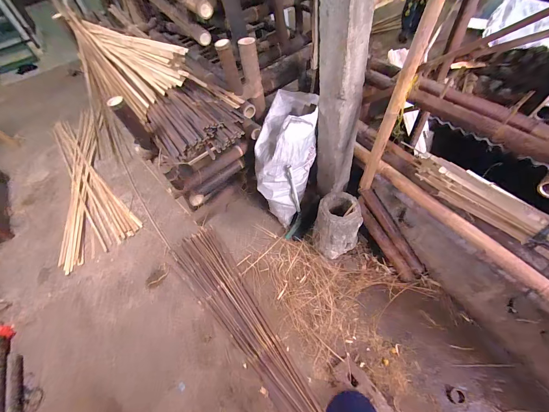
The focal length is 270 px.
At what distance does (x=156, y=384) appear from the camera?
1318mm

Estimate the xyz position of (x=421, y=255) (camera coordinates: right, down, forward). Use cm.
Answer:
(81.9, 27.3, 148.3)

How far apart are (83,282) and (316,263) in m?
1.49

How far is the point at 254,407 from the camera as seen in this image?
1238 mm

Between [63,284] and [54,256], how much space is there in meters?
0.23

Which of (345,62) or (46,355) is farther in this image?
(46,355)

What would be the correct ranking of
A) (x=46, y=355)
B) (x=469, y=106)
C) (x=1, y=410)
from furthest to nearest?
(x=46, y=355) > (x=1, y=410) > (x=469, y=106)

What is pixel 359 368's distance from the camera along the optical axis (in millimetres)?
1259

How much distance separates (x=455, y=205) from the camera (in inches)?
46.55

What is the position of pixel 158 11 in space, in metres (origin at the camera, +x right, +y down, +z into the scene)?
(-0.961, -1.620, 2.216)

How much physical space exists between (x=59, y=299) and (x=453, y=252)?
7.503ft

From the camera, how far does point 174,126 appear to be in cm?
118.9

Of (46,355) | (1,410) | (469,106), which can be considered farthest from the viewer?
(46,355)

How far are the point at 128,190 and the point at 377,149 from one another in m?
1.91

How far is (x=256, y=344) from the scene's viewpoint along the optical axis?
4.494 ft

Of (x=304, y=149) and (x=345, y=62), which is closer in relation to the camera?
(x=345, y=62)

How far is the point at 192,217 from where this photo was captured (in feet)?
6.29

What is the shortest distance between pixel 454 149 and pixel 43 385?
2698mm

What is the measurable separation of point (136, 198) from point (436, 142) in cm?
225.5

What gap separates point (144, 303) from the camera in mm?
1602

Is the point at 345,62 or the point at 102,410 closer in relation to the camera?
the point at 345,62

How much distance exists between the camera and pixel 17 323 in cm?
152.5

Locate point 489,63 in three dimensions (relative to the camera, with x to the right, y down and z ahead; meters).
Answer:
(1.199, -0.796, 1.485)
